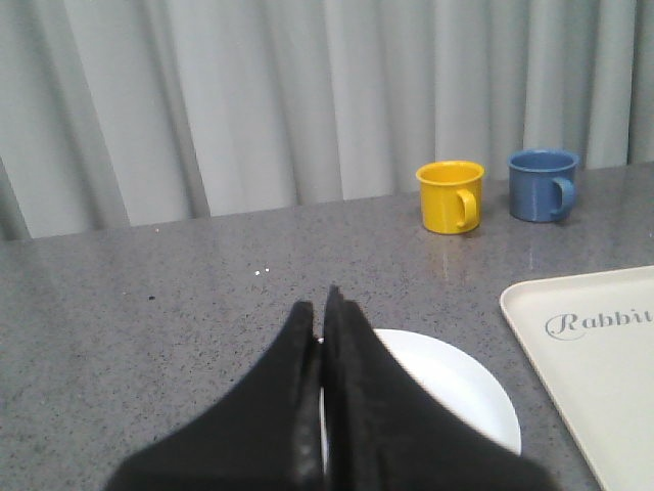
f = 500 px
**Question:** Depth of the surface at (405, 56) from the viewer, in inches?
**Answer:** The depth is 26.5 in.

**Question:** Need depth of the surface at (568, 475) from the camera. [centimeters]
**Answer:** 29.9 cm from the camera.

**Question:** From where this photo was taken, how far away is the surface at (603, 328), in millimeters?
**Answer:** The depth is 405 mm.

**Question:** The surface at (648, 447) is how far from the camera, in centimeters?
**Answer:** I'd estimate 30.4 cm.

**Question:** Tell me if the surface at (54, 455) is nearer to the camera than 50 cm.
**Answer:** Yes

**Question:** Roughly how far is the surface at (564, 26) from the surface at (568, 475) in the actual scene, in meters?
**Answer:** About 0.549 m apart.

